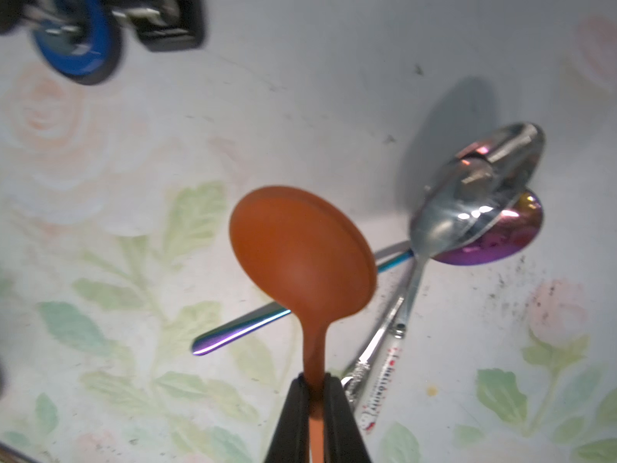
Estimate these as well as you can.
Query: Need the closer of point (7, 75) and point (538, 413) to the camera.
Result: point (7, 75)
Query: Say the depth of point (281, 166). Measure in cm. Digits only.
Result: 14.2
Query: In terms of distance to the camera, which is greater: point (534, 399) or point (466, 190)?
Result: point (534, 399)
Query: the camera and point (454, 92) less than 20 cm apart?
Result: Yes
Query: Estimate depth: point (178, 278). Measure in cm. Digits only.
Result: 16.1
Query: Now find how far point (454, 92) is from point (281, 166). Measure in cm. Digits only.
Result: 9.4
